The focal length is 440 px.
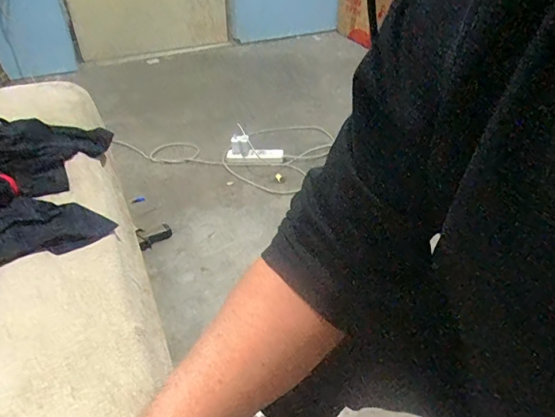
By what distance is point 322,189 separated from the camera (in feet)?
1.16

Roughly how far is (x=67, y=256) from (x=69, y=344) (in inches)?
6.54

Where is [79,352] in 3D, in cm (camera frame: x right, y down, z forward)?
(-23.8, 17.4, 53.3)

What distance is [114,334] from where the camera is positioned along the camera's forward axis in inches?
22.39

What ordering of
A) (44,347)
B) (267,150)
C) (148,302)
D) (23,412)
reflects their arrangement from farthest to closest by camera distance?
(267,150) > (148,302) > (44,347) > (23,412)

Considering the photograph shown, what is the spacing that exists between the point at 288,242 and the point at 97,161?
27.38 inches

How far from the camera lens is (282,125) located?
1684 millimetres

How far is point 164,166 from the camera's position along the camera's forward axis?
137.3 cm

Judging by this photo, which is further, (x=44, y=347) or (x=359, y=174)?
(x=44, y=347)

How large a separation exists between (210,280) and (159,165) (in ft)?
1.49

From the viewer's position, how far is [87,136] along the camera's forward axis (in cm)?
99.7

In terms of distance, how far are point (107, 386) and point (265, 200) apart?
33.76 inches

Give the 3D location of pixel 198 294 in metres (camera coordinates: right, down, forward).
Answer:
(-0.187, 0.205, 1.051)

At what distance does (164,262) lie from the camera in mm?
1132

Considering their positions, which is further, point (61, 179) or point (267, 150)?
point (267, 150)

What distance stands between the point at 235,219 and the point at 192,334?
38.6 centimetres

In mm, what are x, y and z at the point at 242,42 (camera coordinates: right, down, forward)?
(-157, -748, 2000)

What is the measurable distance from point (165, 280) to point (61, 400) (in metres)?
0.60

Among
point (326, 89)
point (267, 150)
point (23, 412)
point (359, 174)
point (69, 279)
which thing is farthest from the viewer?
point (326, 89)

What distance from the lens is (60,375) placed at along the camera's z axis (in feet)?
1.64

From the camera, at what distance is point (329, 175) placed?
347 millimetres

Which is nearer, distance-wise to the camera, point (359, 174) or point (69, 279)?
point (359, 174)

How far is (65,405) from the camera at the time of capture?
18.27 inches
